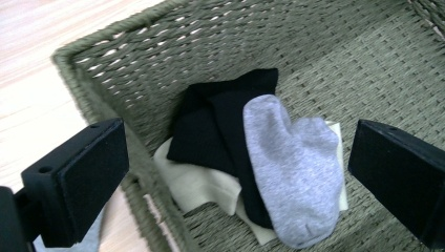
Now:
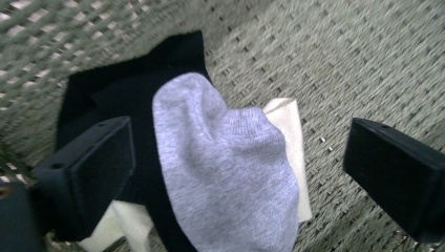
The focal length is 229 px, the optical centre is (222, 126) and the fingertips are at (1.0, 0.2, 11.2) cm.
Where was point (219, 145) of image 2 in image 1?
[295, 138]
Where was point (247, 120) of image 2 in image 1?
[315, 124]
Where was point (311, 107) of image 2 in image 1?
[348, 131]
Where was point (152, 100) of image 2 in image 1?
[243, 108]
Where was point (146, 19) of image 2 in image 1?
[238, 57]
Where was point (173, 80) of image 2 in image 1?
[257, 97]
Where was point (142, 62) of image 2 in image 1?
[236, 83]
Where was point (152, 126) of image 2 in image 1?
[242, 125]
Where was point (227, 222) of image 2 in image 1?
[295, 190]
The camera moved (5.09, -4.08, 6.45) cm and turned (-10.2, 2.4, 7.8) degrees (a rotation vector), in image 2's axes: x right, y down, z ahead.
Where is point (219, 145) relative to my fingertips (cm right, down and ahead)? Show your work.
Same point in image 1: (295, 138)
Lens distortion: small
Without the rotation = (295, 138) rotated by (10.2, -2.4, -7.8) degrees = (283, 88)
Shift in x = 283 - 219 = 64 px
Pixels from centre = 283 - 222 = 61 px
Depth = (focal length * move right - pixels from centre * move ahead) / shift = (229 * 5.09 - 61 * 6.45) / 64 = (1165.61 - 393.45) / 64 = 772.16 / 64 = 12.1 cm
Right of the camera = (x - centre x) * depth / focal length = (219 - 222) * 12.1 / 229 = -0.2 cm
Down from the camera = (y - centre y) * depth / focal length = (145 - 126) * 12.1 / 229 = 1.0 cm
From the fingertips = (right, down, depth) - fingertips = (-0.2, 1.0, 12.1) - (1.0, 0.2, 11.2) = (-1.2, 0.8, 0.9) cm
Between the fingers? maybe
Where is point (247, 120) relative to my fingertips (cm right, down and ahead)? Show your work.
Same point in image 1: (315, 124)
Lens distortion: small
Without the rotation = (315, 124) rotated by (10.2, -2.4, -7.8) degrees = (302, 71)
Shift in x = 302 - 247 = 55 px
Pixels from centre = 302 - 222 = 80 px
Depth = (focal length * move right - pixels from centre * move ahead) / shift = (229 * 5.09 - 80 * 6.45) / 55 = (1165.61 - 516) / 55 = 649.61 / 55 = 11.8 cm
Right of the camera = (x - centre x) * depth / focal length = (247 - 222) * 11.8 / 229 = 1.3 cm
Down from the camera = (y - centre y) * depth / focal length = (120 - 126) * 11.8 / 229 = -0.3 cm
From the fingertips = (right, down, depth) - fingertips = (1.3, -0.3, 11.8) - (1.0, 0.2, 11.2) = (0.3, -0.5, 0.6) cm
Between the fingers? maybe
